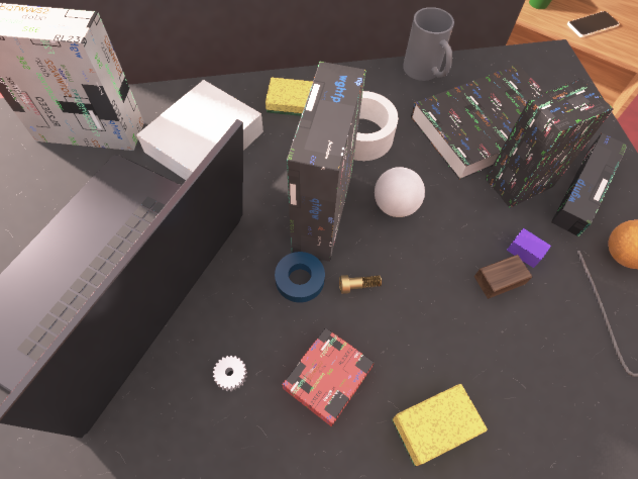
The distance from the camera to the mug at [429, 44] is 801 millimetres.
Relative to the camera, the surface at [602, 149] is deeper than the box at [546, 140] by 135 millimetres.
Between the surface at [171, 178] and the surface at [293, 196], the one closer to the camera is the surface at [293, 196].
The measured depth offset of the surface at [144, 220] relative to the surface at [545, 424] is 111 millimetres.
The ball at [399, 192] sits 667 millimetres from the camera.
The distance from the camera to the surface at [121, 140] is 753 millimetres.
